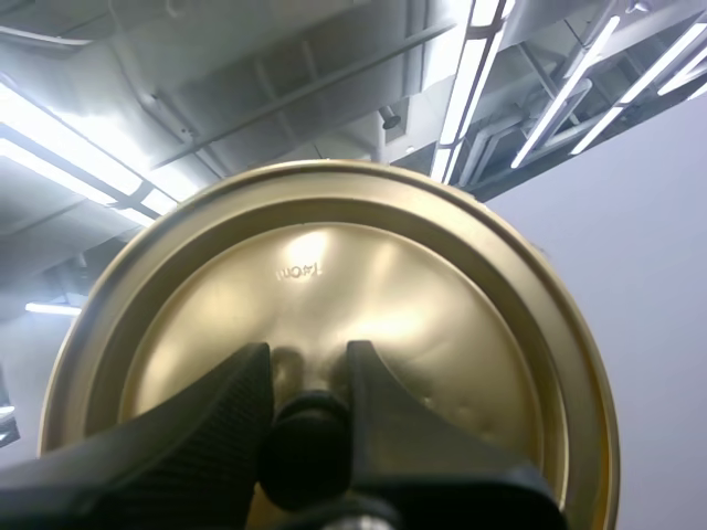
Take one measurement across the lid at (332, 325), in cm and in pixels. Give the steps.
True size ≈ 15.9 cm
Opposite edges: (94, 290), (601, 365)
Size in the image = √((601 − 94)² + (365 − 290)²) = 513 px
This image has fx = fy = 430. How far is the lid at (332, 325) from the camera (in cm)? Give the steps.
Depth = focal length × true size ÷ size in the image = 430 × 15.9 ÷ 513 = 13.3 cm
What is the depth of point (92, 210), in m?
2.171
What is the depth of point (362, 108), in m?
2.380
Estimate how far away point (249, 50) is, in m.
1.700
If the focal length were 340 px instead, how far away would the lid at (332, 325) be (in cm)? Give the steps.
Depth = focal length × true size ÷ size in the image = 340 × 15.9 ÷ 513 = 10.5 cm
